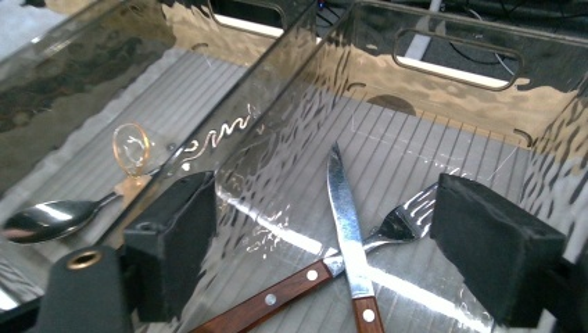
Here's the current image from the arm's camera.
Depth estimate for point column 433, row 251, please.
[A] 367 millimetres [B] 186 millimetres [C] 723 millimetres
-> [B] 186 millimetres
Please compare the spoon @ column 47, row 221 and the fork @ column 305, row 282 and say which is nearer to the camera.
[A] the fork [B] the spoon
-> [A] the fork
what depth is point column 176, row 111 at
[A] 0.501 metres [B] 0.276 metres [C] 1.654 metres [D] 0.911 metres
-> [B] 0.276 metres
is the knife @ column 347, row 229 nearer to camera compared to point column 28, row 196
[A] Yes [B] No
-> [A] Yes
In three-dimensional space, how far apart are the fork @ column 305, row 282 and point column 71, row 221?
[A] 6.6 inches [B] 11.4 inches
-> [A] 6.6 inches
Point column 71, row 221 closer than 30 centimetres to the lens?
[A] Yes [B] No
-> [A] Yes
